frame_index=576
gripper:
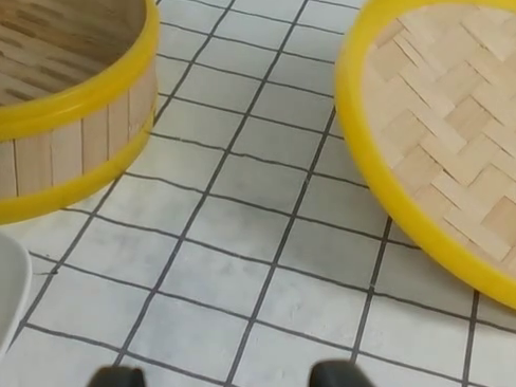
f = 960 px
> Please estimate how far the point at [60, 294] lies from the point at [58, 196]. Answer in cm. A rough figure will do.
They're about 6 centimetres apart.
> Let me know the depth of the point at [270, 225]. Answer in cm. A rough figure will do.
That's 49 centimetres.
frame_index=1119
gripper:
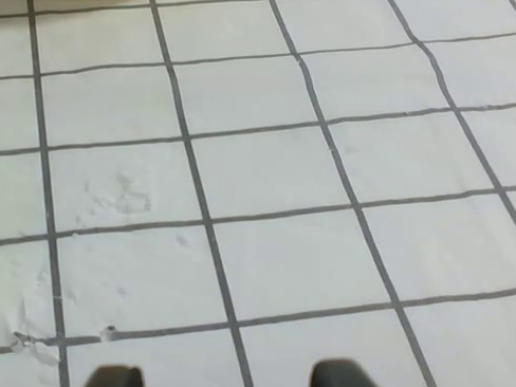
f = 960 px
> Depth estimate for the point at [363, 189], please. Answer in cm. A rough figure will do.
Looks like 31 centimetres.
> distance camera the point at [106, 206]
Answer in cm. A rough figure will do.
Depth: 29 centimetres.
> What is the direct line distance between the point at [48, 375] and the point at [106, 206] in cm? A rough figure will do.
Just about 6 centimetres.
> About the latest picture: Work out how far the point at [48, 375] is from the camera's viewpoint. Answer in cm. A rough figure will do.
Approximately 25 centimetres.
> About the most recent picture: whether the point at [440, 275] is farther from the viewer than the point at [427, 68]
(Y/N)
N
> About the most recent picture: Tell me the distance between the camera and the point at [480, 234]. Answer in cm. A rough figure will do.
It's roughly 30 centimetres from the lens.
